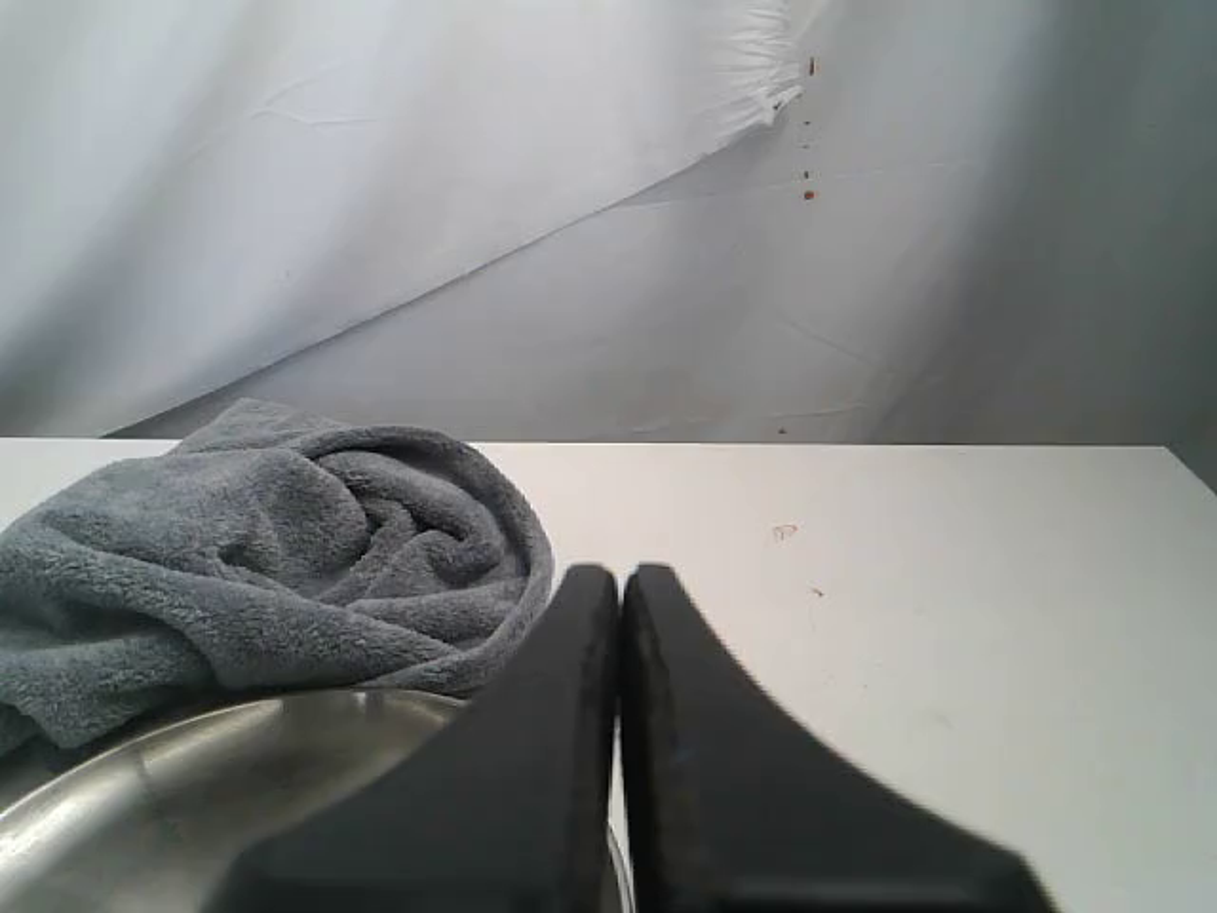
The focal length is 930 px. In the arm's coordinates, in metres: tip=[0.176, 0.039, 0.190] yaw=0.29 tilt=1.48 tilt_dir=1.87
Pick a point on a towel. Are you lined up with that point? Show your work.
Towel: pixel (267, 552)
Going straight down, the gripper lands: below the image
Gap right in the image ≈ -0.181 m
Gap up in the image ≈ 0.314 m
Image right, in the arm's axes = (cos(yaw), sin(yaw)) = (cos(0.29), sin(0.29)) = (0.958, 0.286)
Image up, in the arm's axes = (-sin(yaw), cos(yaw)) = (-0.286, 0.958)
Move = gap right · image right + gap up · image up = -0.181 · (0.958, 0.286) + 0.314 · (-0.286, 0.958) = (-0.263, 0.249) m
Goal = tip + move = (0.176, 0.039) + (-0.263, 0.249) = (-0.087, 0.288) m
Length of the move = √((-0.263)² + 0.249²) = 0.362 m
Lined up (within 0.02 m)? 0.362 ≥ 0.02, so no
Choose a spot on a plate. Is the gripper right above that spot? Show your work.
Plate: pixel (231, 797)
Going straight down, the gripper lands: below the image
Gap right in the image ≈ -0.163 m
Gap up in the image ≈ 0.189 m
Image right, in the arm's axes = (cos(yaw), sin(yaw)) = (cos(0.29), sin(0.29)) = (0.958, 0.286)
Image up, in the arm's axes = (-sin(yaw), cos(yaw)) = (-0.286, 0.958)
Move = gap right · image right + gap up · image up = -0.163 · (0.958, 0.286) + 0.189 · (-0.286, 0.958) = (-0.210, 0.134) m
Goal = tip + move = (0.176, 0.039) + (-0.210, 0.134) = (-0.034, 0.173) m
Length of the move = √((-0.210)² + 0.134²) = 0.249 m
Lined up (within 0.02 m)? 0.249 ≥ 0.02, so no
